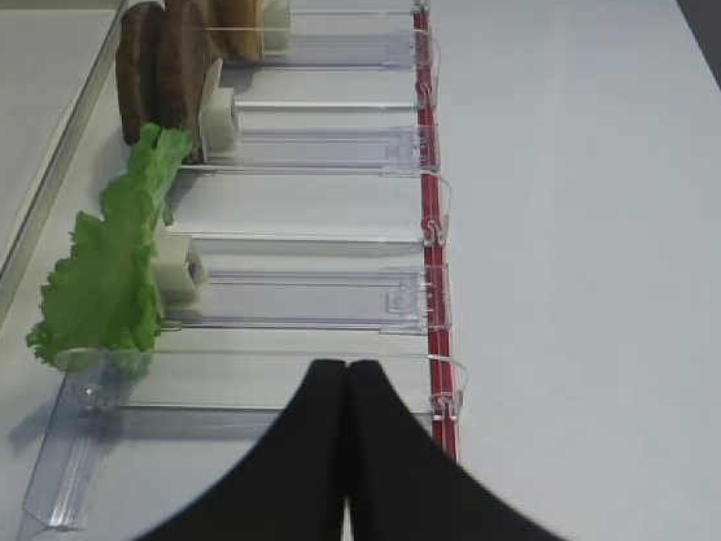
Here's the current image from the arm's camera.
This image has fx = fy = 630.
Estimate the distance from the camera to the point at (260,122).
about 42.0 centimetres
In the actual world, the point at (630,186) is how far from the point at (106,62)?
about 35.9 centimetres
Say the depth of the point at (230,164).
about 39.5 centimetres
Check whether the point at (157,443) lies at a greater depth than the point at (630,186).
no
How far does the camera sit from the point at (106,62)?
about 44.5 centimetres
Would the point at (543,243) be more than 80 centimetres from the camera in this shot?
no
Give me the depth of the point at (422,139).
about 40.6 centimetres
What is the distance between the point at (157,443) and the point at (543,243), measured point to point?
about 22.6 centimetres
